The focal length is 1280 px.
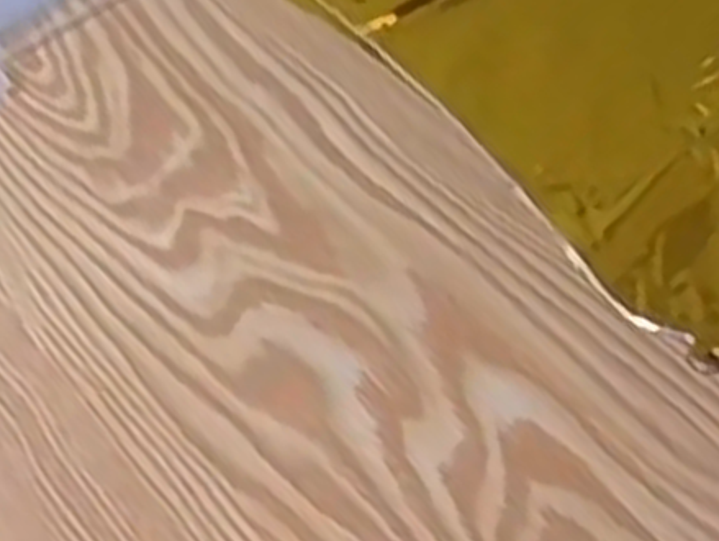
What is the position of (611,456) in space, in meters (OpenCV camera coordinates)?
(0.089, 0.065, 0.446)

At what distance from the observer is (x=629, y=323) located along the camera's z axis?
18.98 inches

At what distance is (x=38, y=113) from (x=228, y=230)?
121 mm

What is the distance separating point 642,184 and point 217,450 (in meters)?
0.201

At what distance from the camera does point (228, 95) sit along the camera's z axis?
59.0 centimetres

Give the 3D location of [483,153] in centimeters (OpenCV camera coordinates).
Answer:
(5.4, -5.0, 54.7)

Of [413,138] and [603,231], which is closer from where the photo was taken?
[603,231]

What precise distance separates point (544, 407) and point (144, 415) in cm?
14.8

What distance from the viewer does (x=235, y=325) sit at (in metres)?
0.503

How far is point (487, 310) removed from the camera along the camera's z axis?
495 millimetres

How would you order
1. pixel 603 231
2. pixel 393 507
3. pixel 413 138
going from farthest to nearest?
pixel 413 138, pixel 603 231, pixel 393 507

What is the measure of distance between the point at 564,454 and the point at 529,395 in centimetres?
2.9

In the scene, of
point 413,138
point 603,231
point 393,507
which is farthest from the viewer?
point 413,138

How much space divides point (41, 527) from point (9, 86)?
0.789 feet

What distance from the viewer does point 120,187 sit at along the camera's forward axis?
0.559 metres

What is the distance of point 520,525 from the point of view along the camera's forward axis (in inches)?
17.07

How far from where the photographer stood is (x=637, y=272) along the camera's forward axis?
49.3 centimetres

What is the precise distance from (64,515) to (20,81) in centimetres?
23.9

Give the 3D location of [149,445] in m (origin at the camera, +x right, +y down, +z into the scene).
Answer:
(-0.076, 0.064, 0.472)

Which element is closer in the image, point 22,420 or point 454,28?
point 22,420

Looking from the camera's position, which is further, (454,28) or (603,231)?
(454,28)

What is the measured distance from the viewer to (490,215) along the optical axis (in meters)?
0.526

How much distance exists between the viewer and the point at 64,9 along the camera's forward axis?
2.109 ft
